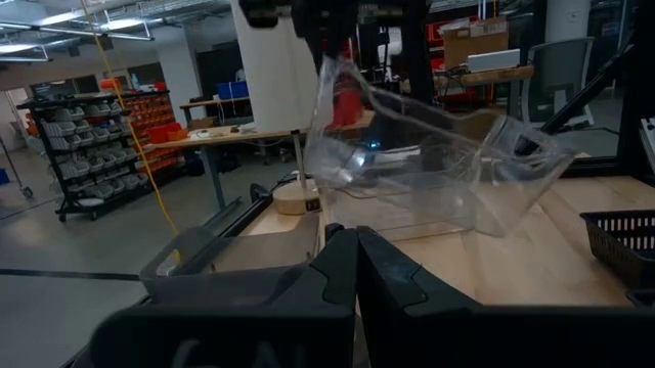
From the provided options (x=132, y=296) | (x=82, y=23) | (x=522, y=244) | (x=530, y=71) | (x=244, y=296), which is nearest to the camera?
(x=244, y=296)

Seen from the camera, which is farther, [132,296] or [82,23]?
[82,23]

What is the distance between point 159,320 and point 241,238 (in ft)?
1.796

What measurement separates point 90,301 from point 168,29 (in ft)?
13.653

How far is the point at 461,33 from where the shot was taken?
2.007 meters

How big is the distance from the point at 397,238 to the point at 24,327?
2.732 meters

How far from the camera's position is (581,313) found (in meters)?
0.036

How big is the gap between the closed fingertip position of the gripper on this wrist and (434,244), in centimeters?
41.7

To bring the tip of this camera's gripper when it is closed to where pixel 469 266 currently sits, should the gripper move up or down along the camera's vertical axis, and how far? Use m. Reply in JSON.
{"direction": "down", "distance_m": 0.085}

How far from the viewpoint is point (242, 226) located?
64.6cm

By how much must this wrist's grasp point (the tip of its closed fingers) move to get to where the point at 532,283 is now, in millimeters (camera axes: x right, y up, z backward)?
(226, -94, -273)

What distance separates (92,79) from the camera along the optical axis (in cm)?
493.0

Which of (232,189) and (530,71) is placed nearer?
(530,71)

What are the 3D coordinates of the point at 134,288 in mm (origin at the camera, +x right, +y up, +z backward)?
(-1412, -737, -2374)

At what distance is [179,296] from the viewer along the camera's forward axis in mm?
351

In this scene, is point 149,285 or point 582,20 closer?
point 149,285

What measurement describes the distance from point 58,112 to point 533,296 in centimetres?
486.6

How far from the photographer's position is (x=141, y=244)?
305.3 cm

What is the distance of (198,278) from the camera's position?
0.348 meters

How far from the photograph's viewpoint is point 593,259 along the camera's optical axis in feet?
1.345

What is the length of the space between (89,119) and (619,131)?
5.032 m

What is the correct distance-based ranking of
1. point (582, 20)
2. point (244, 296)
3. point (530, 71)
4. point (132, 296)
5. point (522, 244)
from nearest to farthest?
point (244, 296) → point (522, 244) → point (530, 71) → point (132, 296) → point (582, 20)

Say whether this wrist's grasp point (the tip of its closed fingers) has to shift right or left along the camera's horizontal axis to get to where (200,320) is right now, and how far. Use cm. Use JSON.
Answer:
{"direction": "left", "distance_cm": 2.3}

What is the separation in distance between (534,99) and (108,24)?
5.601 meters

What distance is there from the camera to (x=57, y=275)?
8.911 ft

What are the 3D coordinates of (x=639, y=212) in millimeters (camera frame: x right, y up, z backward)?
(362, -30, -383)

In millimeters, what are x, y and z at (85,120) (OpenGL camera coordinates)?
(-2997, 820, -4019)
